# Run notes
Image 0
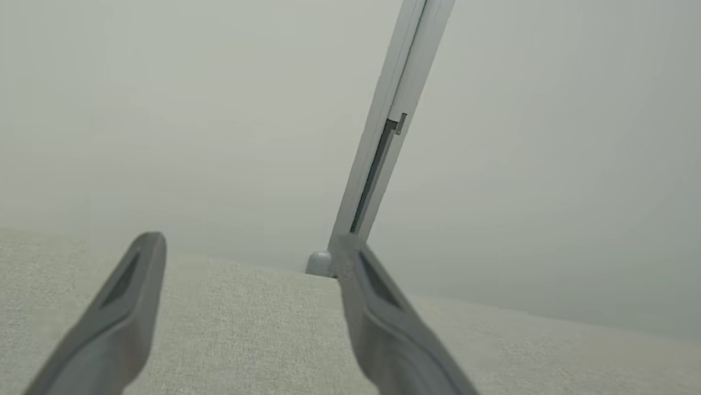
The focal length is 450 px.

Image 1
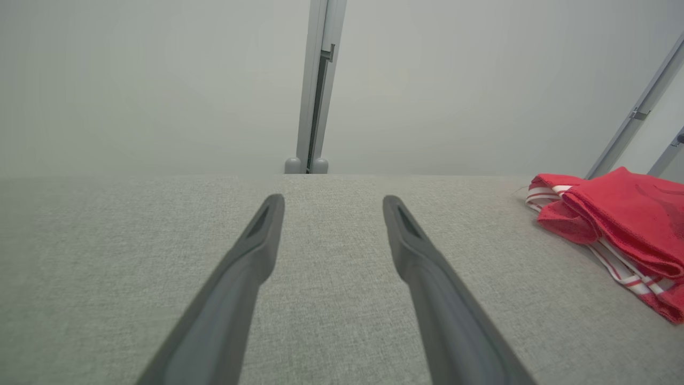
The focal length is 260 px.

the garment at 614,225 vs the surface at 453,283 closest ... surface at 453,283
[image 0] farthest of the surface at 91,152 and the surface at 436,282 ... surface at 436,282
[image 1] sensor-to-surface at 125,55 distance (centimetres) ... 47.4
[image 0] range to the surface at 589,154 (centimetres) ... 81.2
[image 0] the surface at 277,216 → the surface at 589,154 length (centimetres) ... 52.1
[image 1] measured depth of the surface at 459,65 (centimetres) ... 63.5
